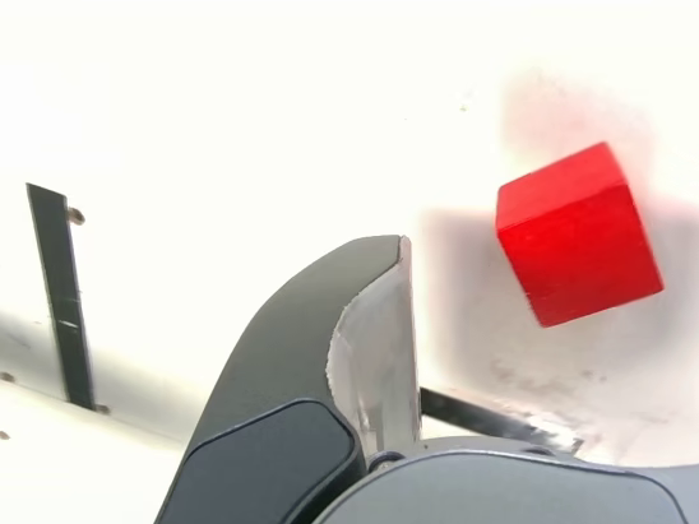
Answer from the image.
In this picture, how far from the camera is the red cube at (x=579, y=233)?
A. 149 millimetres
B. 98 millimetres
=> A. 149 millimetres
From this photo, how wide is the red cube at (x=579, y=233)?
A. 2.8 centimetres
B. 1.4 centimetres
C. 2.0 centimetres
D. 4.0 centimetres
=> D. 4.0 centimetres
